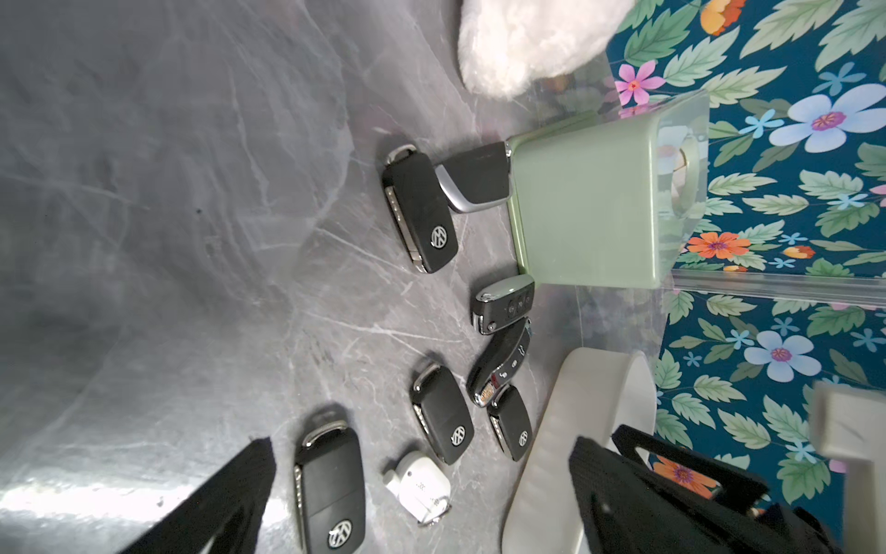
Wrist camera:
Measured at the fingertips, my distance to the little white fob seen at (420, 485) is 12 cm.
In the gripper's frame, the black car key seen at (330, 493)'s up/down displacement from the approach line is 7 cm down.
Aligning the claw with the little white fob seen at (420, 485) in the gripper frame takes 1 cm left and 11 cm down.
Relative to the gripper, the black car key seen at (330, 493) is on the left.
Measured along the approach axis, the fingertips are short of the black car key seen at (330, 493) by 3 cm.
